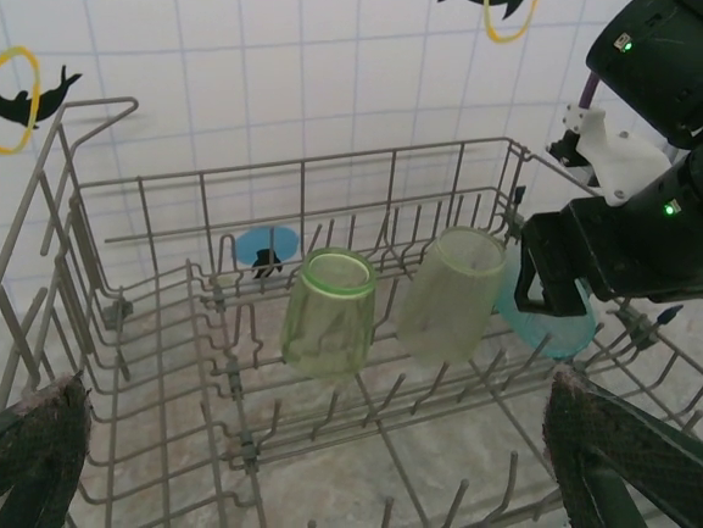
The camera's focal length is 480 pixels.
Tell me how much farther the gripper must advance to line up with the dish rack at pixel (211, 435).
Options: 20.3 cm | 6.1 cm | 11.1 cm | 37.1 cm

20.3 cm

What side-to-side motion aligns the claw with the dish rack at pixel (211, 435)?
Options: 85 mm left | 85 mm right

85 mm left

